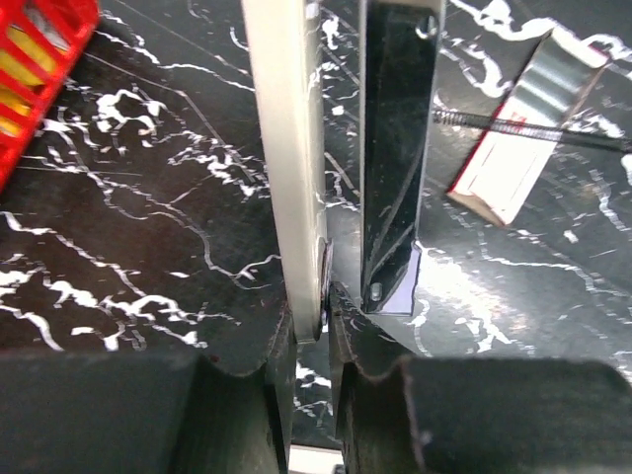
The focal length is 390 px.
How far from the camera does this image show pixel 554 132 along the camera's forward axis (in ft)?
0.763

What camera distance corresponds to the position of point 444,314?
236mm

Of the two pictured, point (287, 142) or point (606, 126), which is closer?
point (287, 142)

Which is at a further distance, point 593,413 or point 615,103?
point 615,103

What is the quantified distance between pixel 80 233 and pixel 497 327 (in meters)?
0.266

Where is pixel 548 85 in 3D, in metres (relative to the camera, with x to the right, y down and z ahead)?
(0.145, -0.097, 0.238)

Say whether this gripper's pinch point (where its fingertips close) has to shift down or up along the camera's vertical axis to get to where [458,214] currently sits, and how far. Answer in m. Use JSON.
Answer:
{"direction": "up", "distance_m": 0.035}

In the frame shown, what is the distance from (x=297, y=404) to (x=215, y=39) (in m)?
0.236

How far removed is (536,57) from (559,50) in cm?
1.5

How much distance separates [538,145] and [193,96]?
217 millimetres

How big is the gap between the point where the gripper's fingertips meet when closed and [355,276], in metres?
0.093

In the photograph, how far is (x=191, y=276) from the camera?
23.8cm

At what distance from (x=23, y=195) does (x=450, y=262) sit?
0.895 feet

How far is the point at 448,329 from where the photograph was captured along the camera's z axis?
236mm

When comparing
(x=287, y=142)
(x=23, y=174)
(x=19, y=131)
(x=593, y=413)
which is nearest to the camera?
(x=593, y=413)

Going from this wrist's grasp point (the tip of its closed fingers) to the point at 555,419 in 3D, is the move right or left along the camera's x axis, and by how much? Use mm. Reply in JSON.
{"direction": "right", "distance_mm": 21}

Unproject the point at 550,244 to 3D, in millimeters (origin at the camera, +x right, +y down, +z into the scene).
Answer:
(146, 2, 239)

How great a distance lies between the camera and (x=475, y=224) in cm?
24.0

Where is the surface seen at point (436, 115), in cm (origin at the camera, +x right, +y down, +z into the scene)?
(7.6, -8.0, 24.4)

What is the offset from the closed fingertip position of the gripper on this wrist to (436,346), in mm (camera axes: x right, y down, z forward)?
(75, 45, 86)

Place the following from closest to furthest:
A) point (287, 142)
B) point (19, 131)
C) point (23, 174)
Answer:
point (287, 142) → point (19, 131) → point (23, 174)

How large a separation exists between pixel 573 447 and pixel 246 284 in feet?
0.717

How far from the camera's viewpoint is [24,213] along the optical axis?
241mm

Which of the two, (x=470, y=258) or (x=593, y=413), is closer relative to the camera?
(x=593, y=413)

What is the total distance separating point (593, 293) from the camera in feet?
0.777

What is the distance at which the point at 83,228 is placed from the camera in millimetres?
240

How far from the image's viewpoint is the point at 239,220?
240 millimetres
